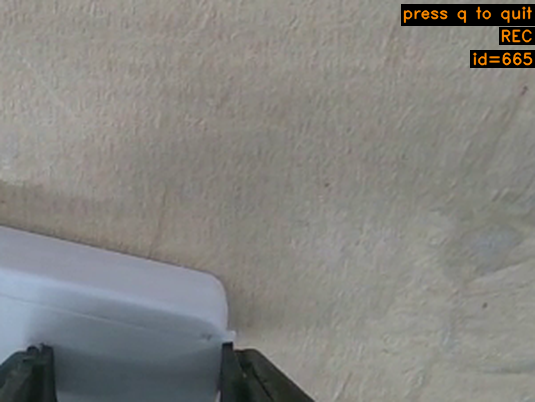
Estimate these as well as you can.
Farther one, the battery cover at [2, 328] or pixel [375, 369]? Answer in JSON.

{"answer": "pixel [375, 369]"}

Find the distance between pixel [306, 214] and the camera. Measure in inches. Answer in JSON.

{"answer_in": 6.4}

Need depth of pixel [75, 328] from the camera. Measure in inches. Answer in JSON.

{"answer_in": 5.7}

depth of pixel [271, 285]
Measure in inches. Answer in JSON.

{"answer_in": 6.6}

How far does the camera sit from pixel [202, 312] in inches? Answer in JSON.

{"answer_in": 5.9}

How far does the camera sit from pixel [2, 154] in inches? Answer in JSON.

{"answer_in": 6.0}

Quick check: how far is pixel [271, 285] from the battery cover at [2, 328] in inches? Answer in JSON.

{"answer_in": 2.3}

